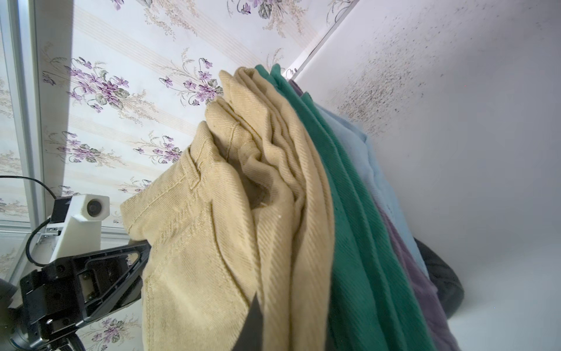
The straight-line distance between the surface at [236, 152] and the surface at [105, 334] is 960 mm.
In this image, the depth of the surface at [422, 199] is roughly 191 mm.
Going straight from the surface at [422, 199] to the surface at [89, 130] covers 680 mm.
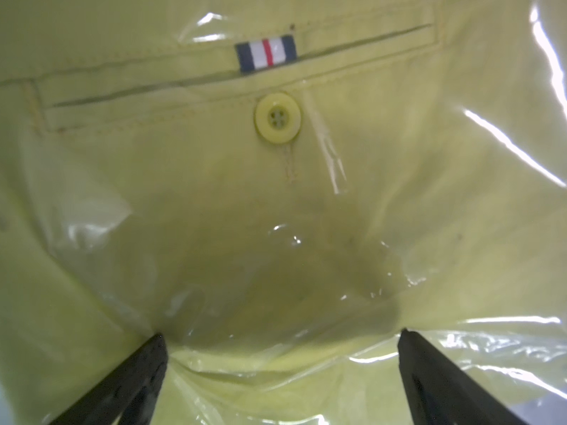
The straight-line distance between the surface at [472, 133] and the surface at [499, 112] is 11 mm.
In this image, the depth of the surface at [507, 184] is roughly 88 mm.
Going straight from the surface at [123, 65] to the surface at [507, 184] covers 136 mm.
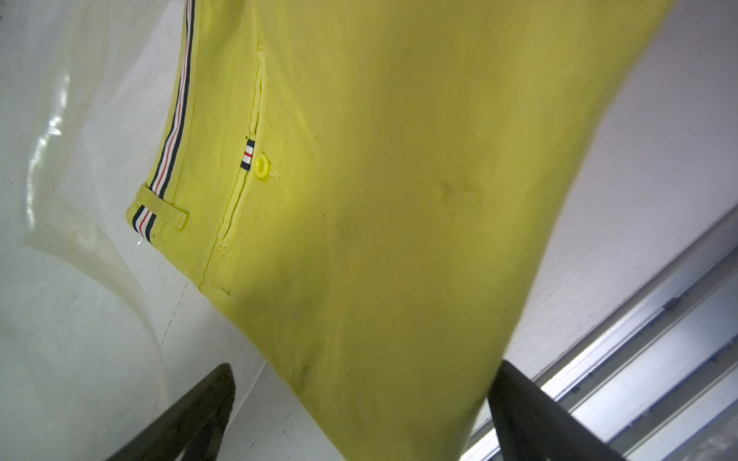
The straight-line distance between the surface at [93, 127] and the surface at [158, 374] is 272 mm.
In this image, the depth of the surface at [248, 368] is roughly 206 mm.
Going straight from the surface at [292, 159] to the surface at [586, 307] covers 203 mm.
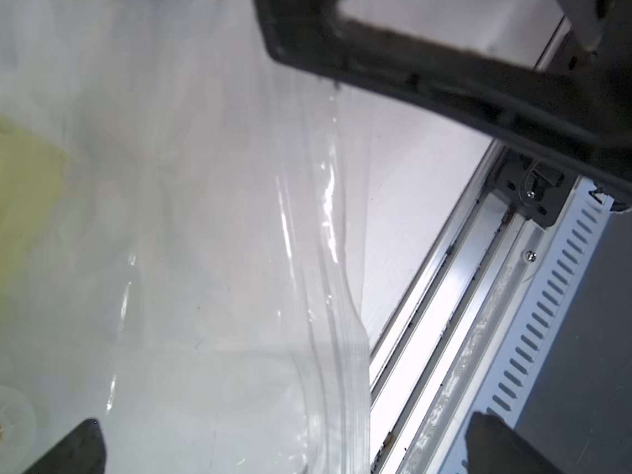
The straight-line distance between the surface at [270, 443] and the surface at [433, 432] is 132 mm.
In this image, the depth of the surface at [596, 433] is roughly 341 mm.
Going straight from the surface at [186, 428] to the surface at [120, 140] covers 214 mm.
